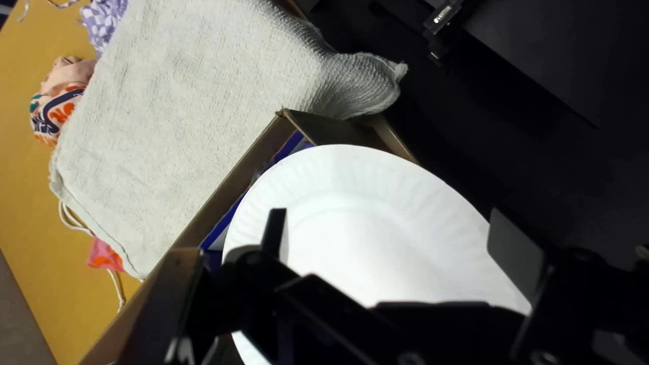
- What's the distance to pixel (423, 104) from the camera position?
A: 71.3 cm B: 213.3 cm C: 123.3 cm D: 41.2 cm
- C
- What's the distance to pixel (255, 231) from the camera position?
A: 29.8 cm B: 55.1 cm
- A
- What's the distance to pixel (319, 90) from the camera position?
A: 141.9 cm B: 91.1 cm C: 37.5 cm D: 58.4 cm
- C
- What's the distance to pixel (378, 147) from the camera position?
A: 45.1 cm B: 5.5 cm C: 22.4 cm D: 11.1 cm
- A
